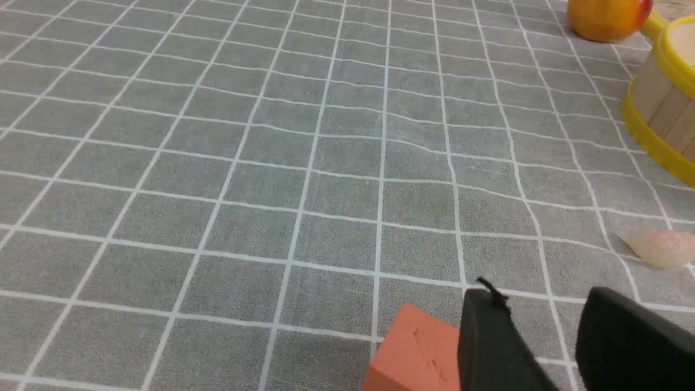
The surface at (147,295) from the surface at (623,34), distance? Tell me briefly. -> They're about 540 millimeters apart.
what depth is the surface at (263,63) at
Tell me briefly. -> I'd say 426 millimeters.
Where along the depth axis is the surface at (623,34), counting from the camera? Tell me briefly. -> About 533 millimeters.
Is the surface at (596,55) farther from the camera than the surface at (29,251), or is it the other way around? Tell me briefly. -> Farther: the surface at (596,55)
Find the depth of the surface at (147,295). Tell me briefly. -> 244 millimeters, roughly.
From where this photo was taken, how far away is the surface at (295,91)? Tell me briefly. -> It's roughly 400 millimeters from the lens.
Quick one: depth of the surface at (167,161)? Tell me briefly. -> It's roughly 320 millimeters from the lens.
